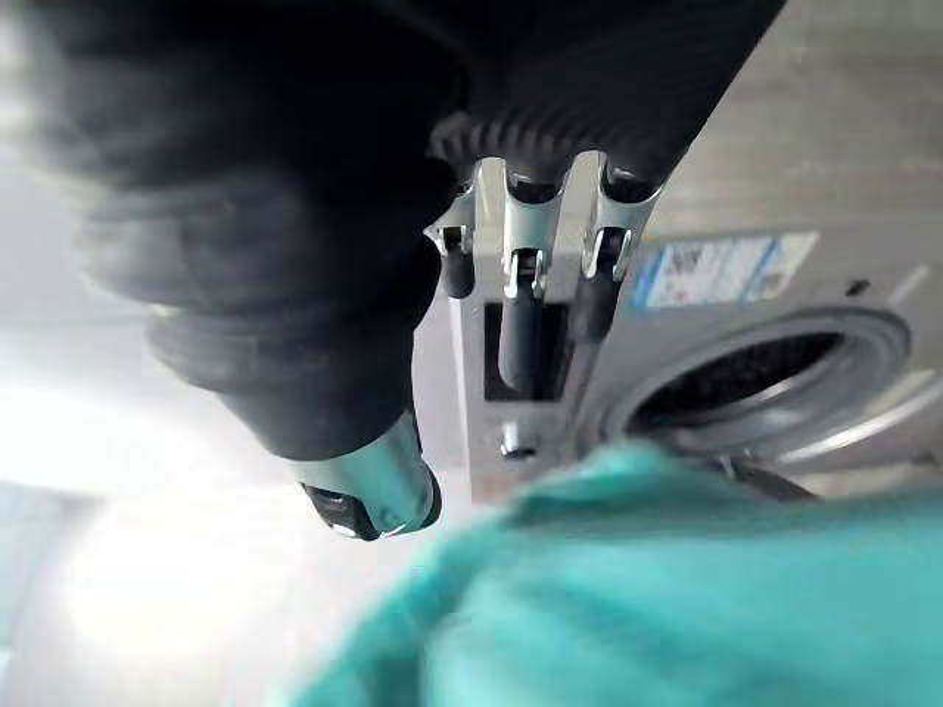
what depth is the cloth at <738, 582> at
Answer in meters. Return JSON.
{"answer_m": 0.066}
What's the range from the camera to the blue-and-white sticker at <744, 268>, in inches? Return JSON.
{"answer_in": 13.5}
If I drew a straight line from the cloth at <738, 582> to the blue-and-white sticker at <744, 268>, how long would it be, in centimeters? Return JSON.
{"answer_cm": 34.8}
